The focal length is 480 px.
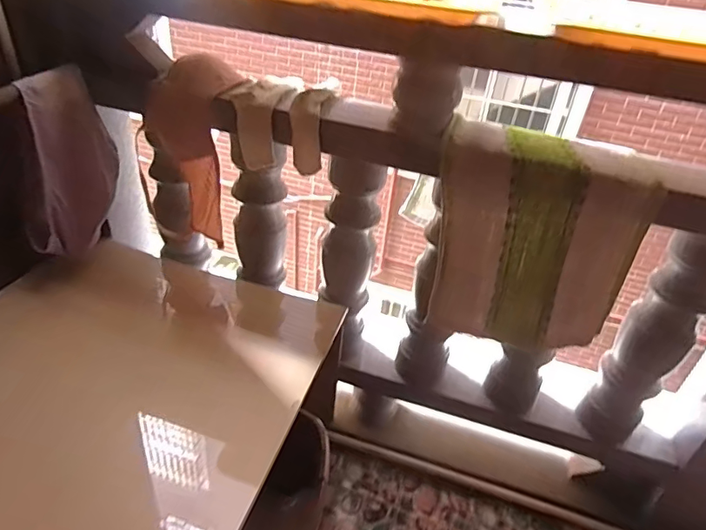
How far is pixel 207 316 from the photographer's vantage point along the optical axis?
117.1cm

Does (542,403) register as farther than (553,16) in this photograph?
Yes

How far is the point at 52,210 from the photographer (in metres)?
0.818

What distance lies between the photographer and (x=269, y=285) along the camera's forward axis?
1023mm

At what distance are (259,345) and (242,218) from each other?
333mm

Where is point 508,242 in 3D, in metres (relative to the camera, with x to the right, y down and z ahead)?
(0.245, -0.037, 0.755)

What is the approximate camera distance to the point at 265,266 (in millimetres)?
1001

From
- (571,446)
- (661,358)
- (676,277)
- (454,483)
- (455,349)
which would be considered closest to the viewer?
(676,277)

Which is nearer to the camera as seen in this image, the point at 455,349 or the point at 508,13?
the point at 508,13

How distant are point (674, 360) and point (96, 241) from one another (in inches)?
42.72

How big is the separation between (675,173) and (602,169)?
0.120 metres

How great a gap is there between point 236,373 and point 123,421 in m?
0.271

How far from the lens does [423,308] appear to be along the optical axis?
887mm

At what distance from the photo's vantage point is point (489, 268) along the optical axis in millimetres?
784

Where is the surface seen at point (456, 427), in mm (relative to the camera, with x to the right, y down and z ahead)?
(244, 381, 1155)

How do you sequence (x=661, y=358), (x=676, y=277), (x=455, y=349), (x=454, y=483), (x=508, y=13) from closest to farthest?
(x=508, y=13)
(x=676, y=277)
(x=661, y=358)
(x=454, y=483)
(x=455, y=349)

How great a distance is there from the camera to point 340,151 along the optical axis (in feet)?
2.616

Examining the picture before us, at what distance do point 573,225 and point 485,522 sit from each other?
26.98 inches

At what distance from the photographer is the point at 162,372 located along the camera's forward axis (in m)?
1.160

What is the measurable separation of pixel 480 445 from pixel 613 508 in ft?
0.970

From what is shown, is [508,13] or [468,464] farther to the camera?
[468,464]

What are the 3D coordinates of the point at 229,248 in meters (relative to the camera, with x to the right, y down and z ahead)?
(-0.265, -0.037, 1.039)

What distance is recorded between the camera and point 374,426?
115.5cm
